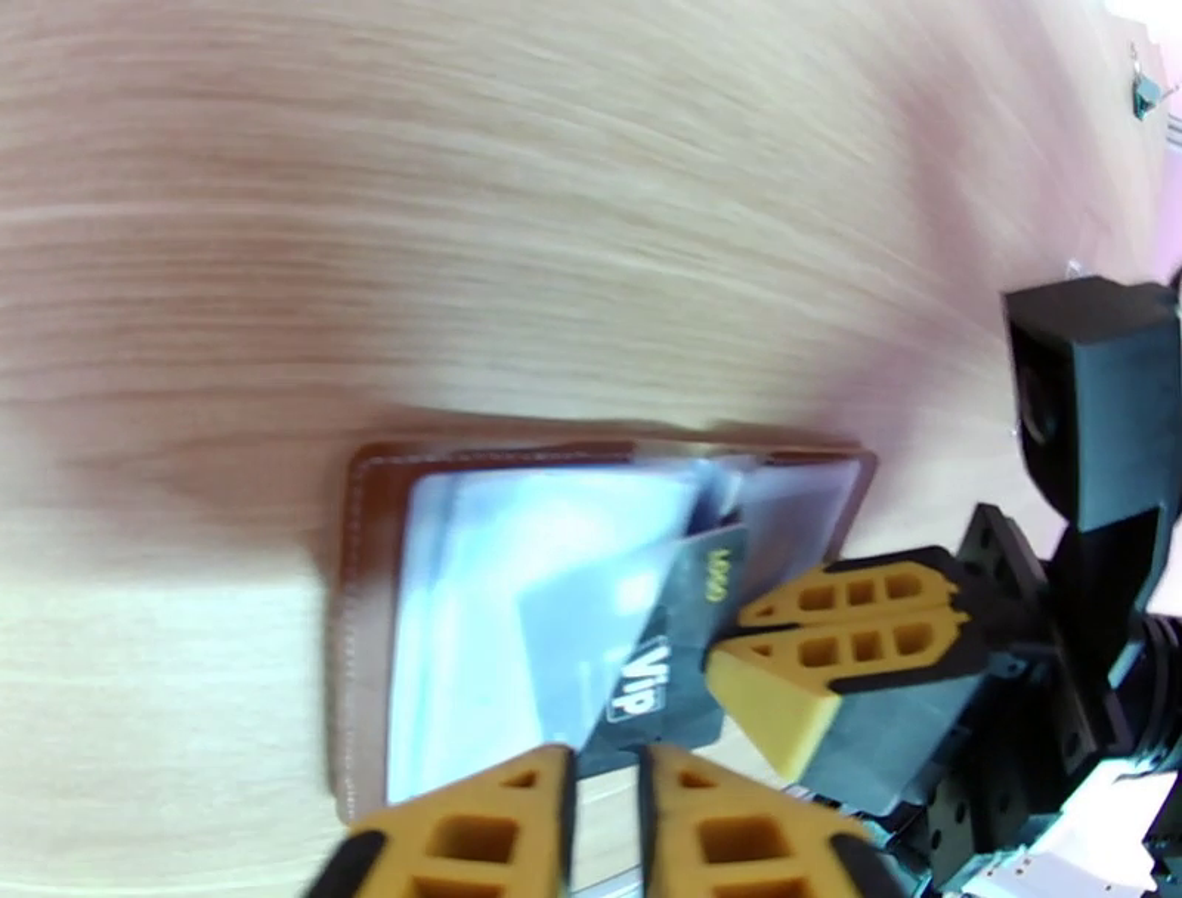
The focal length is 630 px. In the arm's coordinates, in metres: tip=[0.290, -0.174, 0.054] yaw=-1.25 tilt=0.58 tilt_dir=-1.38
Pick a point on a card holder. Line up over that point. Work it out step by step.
Card holder: at (588, 513)
Spot straight below the gripper: (494, 615)
Gap right in the picture ≈ 0.022 m
Gap up in the picture ≈ 0.017 m
Picture right, in the arm's axes = (cos(yaw), sin(yaw)) = (cos(-1.25), sin(-1.25)) = (0.315, -0.949)
Picture up, in the arm's axes = (-sin(yaw), cos(yaw)) = (0.949, 0.315)
Move = gap right * picture right + gap up * picture up = 0.022 * (0.315, -0.949) + 0.017 * (0.949, 0.315) = (0.023, -0.016) m
New position = tip + move = (0.290, -0.174) + (0.023, -0.016) = (0.313, -0.190) m
Distance to move = sqrt(0.023^2 + (-0.016)^2) = 0.028 m
Lined up before the move (within 0.02 m)? 0.028 >= 0.02, so no
